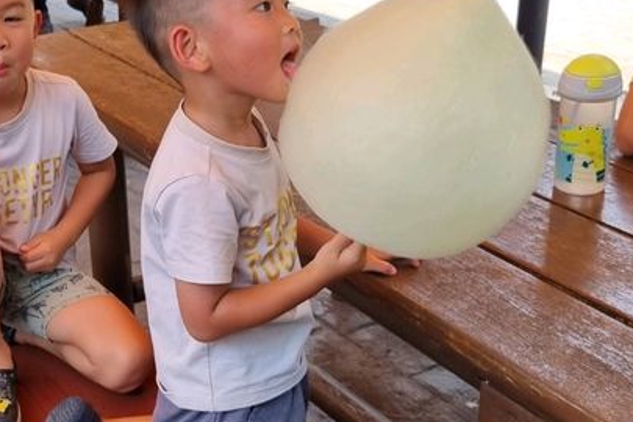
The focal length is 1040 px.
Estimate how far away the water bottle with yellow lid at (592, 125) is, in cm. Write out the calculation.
Endpoints: (591, 54), (584, 197)
True size ≈ 24.8 cm
Apparent size = sqrt((591 - 584)^2 + (197 - 54)^2) = 143 px
Depth = focal length * true size / apparent size = 1040 * 24.8 / 143 = 180.4 cm
